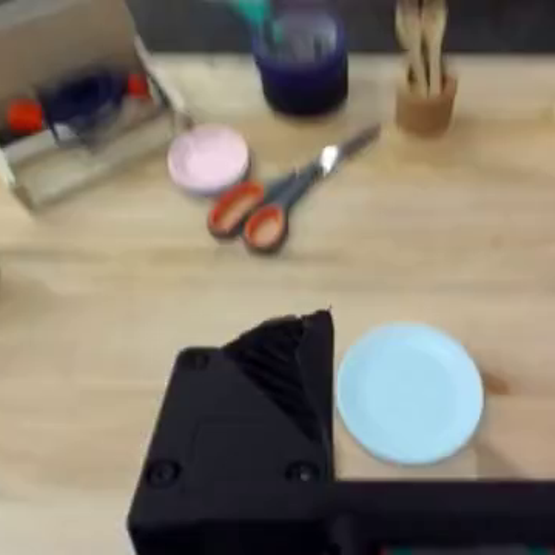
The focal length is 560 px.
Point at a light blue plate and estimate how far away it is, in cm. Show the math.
Pixel: (407, 392)
Endpoints: (410, 322), (410, 464)
Size in the image = 464 − 322 = 142 px
Real size ≈ 11.4 cm
Depth = focal length × real size / size in the image = 560 × 11.4 / 142 = 45.0 cm
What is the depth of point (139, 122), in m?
0.570
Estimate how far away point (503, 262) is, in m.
0.506
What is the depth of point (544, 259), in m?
0.507
